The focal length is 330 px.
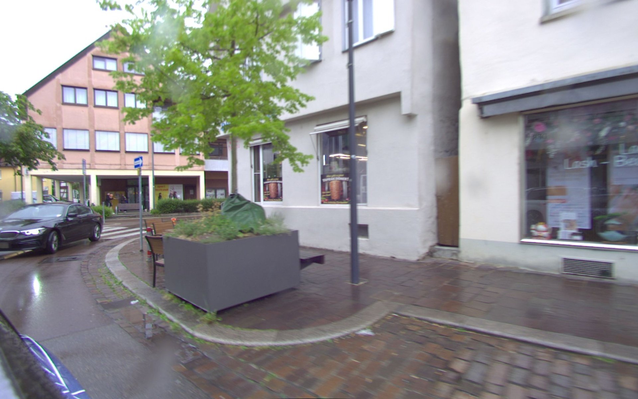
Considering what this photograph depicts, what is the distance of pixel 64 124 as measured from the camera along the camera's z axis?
24702mm

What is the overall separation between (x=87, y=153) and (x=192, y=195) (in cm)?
927

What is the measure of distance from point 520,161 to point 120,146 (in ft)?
92.3

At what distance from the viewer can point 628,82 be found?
4529 millimetres

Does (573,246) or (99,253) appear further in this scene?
(99,253)

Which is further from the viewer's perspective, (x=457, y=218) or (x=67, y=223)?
(x=67, y=223)

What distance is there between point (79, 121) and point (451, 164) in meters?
28.0

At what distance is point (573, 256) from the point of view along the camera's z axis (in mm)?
5145

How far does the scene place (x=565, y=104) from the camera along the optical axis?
17.0ft

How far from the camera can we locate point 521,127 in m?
5.60

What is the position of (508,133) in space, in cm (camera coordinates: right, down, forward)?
(337, -109, 574)

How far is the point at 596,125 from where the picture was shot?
510cm

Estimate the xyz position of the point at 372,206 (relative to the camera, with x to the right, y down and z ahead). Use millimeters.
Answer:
(1299, 171, 7390)

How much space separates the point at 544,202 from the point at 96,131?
29140mm

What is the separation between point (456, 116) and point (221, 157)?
3200 centimetres

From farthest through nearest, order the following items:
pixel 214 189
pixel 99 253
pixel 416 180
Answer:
pixel 214 189, pixel 99 253, pixel 416 180

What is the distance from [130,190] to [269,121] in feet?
105

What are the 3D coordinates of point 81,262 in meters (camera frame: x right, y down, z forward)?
(-5.87, 1.58, 8.36)

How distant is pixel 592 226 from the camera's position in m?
5.52

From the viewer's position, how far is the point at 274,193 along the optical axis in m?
9.87

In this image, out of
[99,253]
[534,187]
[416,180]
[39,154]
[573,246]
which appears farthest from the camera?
[39,154]

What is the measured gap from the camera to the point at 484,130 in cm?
601
